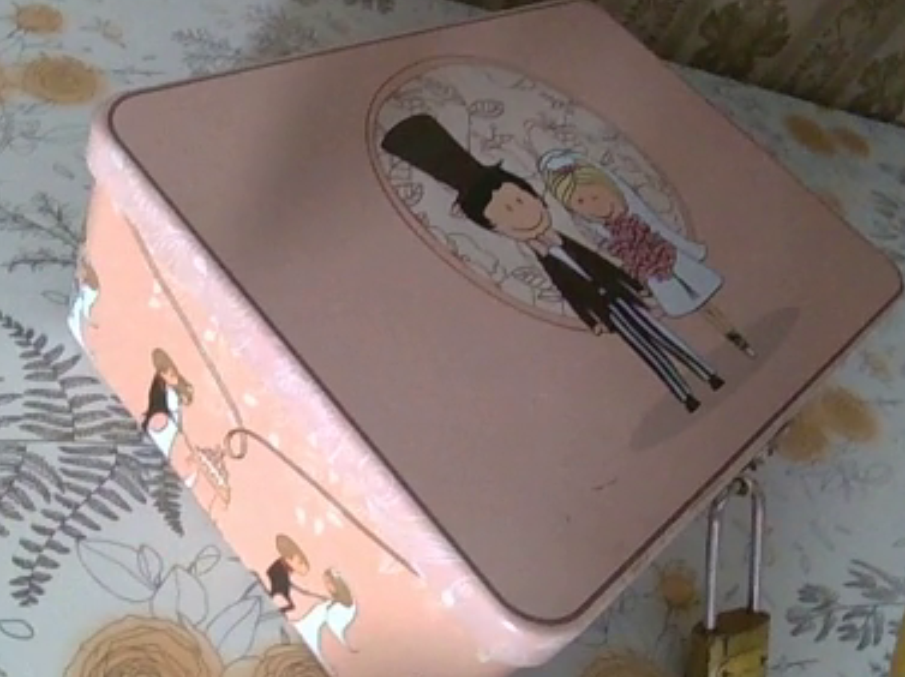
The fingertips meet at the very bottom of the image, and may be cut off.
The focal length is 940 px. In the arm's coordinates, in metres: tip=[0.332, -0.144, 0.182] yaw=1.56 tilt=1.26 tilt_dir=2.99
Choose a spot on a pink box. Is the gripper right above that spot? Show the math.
Pink box: pixel (423, 310)
Going straight down, the gripper lands: below the picture
Gap right in the picture ≈ 0.034 m
Gap up in the picture ≈ 0.128 m
Picture right, in the arm's axes = (cos(yaw), sin(yaw)) = (cos(1.56), sin(1.56)) = (0.011, 1.000)
Picture up, in the arm's axes = (-sin(yaw), cos(yaw)) = (-1.000, 0.011)
Move = gap right × picture right + gap up × picture up = 0.034 × (0.011, 1.000) + 0.128 × (-1.000, 0.011) = (-0.128, 0.035) m
Goal = tip + move = (0.332, -0.144) + (-0.128, 0.035) = (0.204, -0.109) m
Length of the move = √((-0.128)² + 0.035²) = 0.133 m
Lined up (within 0.02 m)? 0.133 ≥ 0.02, so no
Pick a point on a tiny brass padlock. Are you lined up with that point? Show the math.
Tiny brass padlock: pixel (733, 649)
Going straight down, the gripper lands: below the picture
Gap right in the picture ≈ 0.164 m
Gap up in the picture ≈ 0.087 m
Picture right, in the arm's axes = (cos(yaw), sin(yaw)) = (cos(1.56), sin(1.56)) = (0.011, 1.000)
Picture up, in the arm's axes = (-sin(yaw), cos(yaw)) = (-1.000, 0.011)
Move = gap right × picture right + gap up × picture up = 0.164 × (0.011, 1.000) + 0.087 × (-1.000, 0.011) = (-0.085, 0.165) m
Goal = tip + move = (0.332, -0.144) + (-0.085, 0.165) = (0.247, 0.021) m
Length of the move = √((-0.085)² + 0.165²) = 0.186 m
Lined up (within 0.02 m)? 0.186 ≥ 0.02, so no
